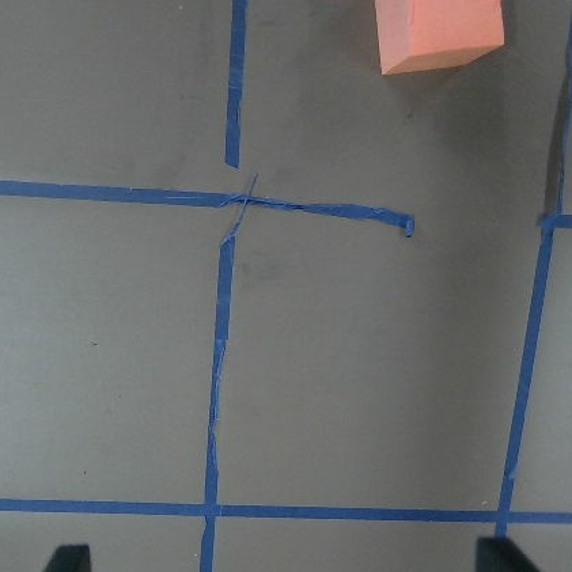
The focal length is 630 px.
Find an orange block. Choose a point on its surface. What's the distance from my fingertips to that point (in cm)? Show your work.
Where the fingertips would meet: at (279, 555), depth ≈ 16.0 cm
Orange block: at (424, 34), depth ≈ 38.1 cm
Forward = object depth - fingertip depth = 38.1 - 16.0 = 22.1 cm
Right of the fingertips ≈ 10.5 cm
Down from the fingertips ≈ -23.6 cm
Total distance = √(forward² + right² + down²) = √(22.1² + 10.5² + (-23.6)²) = 34.0 cm
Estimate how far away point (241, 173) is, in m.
0.448
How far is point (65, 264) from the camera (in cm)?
45.4
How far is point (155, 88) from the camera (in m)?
0.433
